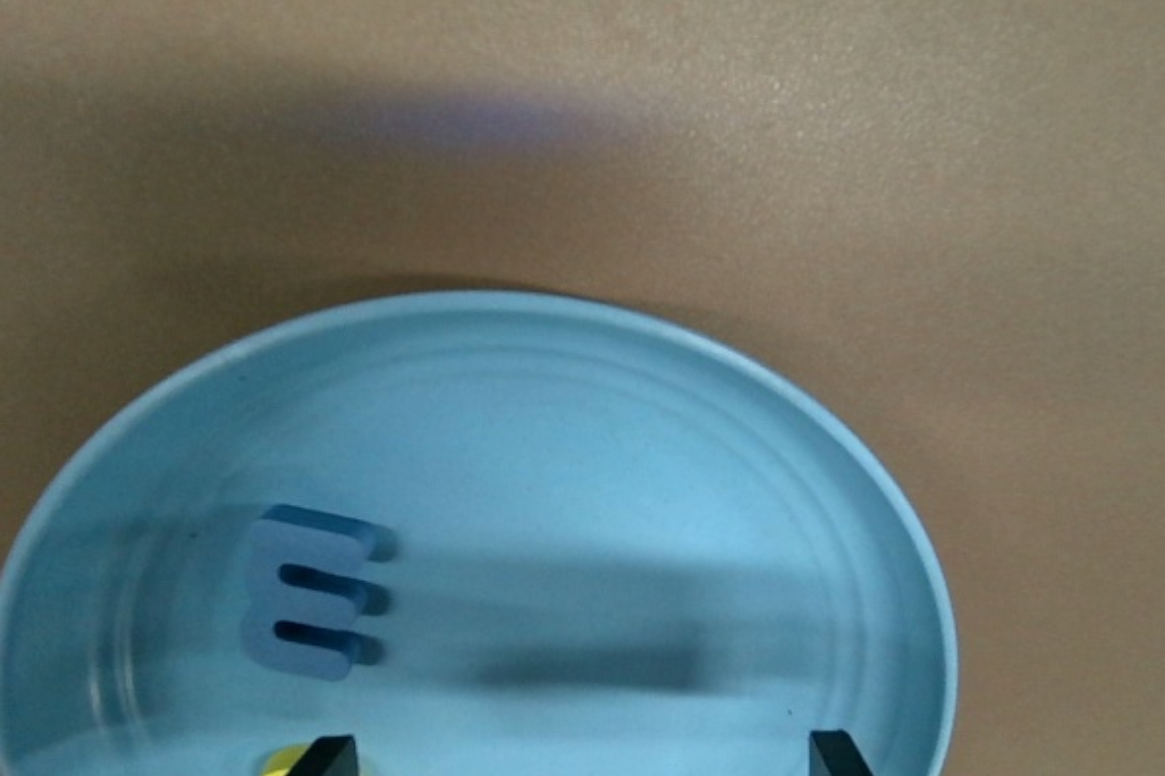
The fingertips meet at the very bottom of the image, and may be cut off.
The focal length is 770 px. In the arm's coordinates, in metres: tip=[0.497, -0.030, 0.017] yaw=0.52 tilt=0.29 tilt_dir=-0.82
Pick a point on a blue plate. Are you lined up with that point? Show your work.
Blue plate: pixel (595, 443)
Spot straight below the gripper: (583, 683)
Offset right in the image: about 0.004 m
Offset up in the image: about 0.062 m
Image right, in the arm's axes = (cos(yaw), sin(yaw)) = (cos(0.52), sin(0.52)) = (0.868, 0.497)
Image up, in the arm's axes = (-sin(yaw), cos(yaw)) = (-0.497, 0.868)
Move = offset right * image right + offset up * image up = 0.004 * (0.868, 0.497) + 0.062 * (-0.497, 0.868) = (-0.027, 0.056) m
New position = tip + move = (0.497, -0.030) + (-0.027, 0.056) = (0.470, 0.026) m
Length of the move = sqrt((-0.027)^2 + 0.056^2) = 0.062 m
Lined up (within 0.02 m)? 0.062 >= 0.02, so no
